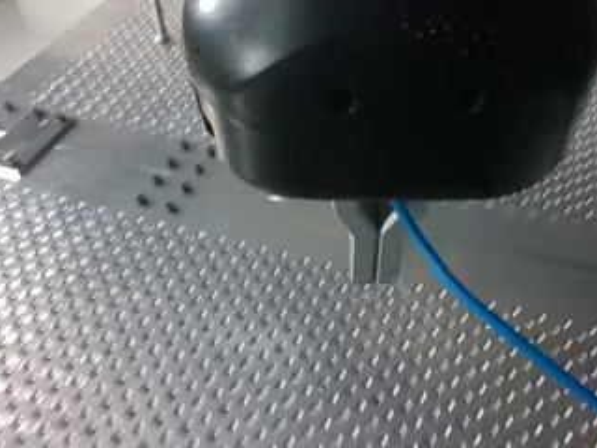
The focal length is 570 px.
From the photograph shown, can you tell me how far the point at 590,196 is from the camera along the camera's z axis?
0.55 m

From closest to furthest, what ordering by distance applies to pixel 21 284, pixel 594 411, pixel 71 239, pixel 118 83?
pixel 594 411
pixel 21 284
pixel 71 239
pixel 118 83

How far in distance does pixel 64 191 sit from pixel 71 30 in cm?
32.3

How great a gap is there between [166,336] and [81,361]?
0.204 feet

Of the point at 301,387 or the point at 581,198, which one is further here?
the point at 581,198

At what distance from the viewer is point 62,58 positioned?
2.396 feet

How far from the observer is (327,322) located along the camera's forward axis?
0.45 metres

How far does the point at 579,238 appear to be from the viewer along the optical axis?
508mm

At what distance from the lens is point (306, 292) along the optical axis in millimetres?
472

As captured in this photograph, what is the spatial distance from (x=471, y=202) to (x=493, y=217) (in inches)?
1.07

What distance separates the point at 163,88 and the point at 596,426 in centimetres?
56.1

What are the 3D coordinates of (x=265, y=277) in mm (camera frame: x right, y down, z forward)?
(-28, 45, 481)

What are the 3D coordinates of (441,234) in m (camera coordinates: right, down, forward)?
(0.131, 0.009, 0.514)

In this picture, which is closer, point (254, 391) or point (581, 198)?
point (254, 391)

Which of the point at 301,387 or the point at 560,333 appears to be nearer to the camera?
the point at 301,387

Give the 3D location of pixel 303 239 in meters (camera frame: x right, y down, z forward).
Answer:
(0.004, 0.014, 0.511)

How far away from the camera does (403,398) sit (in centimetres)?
39.8

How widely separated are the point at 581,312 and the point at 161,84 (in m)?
0.52

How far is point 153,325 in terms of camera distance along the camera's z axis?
448 mm

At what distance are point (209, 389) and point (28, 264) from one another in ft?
0.67

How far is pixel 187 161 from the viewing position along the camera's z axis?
23.23 inches

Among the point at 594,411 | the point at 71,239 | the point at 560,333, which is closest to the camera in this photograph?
the point at 594,411

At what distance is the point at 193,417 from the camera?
0.39 m
